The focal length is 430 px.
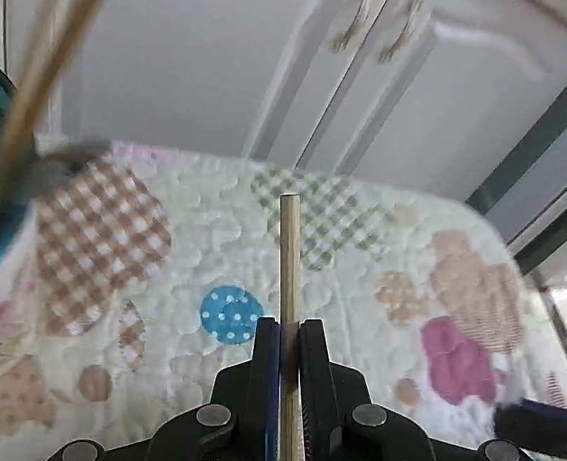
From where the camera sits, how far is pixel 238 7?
1.431ft

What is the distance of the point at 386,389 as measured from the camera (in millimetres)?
273

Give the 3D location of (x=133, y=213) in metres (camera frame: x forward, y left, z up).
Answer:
(0.285, 0.104, 0.012)

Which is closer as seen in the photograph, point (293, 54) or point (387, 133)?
point (293, 54)

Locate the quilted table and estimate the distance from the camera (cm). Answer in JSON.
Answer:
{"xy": [361, 250], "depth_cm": 34.1}

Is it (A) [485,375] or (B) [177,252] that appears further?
(A) [485,375]

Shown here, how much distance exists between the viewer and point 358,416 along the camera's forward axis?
7.9cm

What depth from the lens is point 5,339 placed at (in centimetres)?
16.4

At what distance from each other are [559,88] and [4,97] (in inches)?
32.55

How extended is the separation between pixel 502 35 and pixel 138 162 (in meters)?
0.540

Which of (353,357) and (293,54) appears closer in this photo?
(353,357)

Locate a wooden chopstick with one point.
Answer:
(289, 263)

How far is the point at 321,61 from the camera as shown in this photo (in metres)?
0.526

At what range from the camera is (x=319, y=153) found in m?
0.675

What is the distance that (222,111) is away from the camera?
1.846 feet

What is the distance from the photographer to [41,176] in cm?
13.2

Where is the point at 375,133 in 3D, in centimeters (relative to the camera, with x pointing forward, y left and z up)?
(66.3, -14.7, 15.5)

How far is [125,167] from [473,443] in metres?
0.332

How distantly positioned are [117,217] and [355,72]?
1.316 feet
